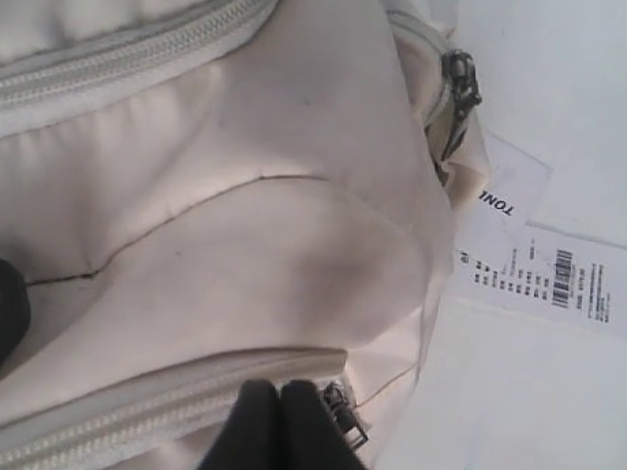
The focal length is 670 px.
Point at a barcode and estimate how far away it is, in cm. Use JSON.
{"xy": [562, 288], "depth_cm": 34.5}
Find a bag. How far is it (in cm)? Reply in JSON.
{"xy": [145, 175], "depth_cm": 14.7}
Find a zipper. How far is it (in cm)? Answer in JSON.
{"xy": [15, 465], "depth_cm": 12.2}
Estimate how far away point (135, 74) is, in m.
0.146
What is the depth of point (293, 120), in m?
0.147
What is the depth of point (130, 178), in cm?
14.8
